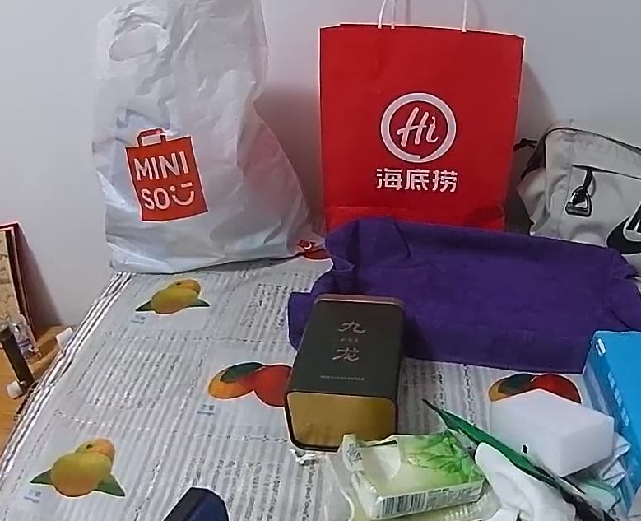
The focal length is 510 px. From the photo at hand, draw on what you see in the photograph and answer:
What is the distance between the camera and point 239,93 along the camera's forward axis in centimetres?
50.3

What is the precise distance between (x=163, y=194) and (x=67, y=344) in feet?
0.63

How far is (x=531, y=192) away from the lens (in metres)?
0.62

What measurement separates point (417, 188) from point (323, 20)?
26.9 cm

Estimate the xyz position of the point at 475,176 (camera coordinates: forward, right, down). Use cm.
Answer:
(57.9, 17.9, -10.4)

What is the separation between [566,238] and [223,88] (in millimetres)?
442

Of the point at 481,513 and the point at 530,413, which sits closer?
the point at 481,513

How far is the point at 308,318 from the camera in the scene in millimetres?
415

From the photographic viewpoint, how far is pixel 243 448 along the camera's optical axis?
0.37 m

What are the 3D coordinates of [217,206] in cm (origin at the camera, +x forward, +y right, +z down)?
(54.6, -11.4, -6.1)

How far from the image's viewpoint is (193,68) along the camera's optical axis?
1.579 feet

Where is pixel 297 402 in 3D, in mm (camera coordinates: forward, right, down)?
(345, -18, 98)

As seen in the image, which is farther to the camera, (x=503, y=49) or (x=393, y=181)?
(x=393, y=181)

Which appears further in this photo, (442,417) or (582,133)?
(582,133)

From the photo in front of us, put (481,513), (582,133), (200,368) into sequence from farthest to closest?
(582,133) > (200,368) > (481,513)

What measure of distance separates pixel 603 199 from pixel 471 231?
0.571 feet

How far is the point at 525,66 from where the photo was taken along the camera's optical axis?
24.88 inches

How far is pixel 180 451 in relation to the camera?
1.219ft

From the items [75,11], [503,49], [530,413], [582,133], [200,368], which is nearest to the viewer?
[530,413]

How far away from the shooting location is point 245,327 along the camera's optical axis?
0.51 meters

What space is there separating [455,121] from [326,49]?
0.17m

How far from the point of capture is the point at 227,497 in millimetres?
331

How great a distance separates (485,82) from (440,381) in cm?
33.6
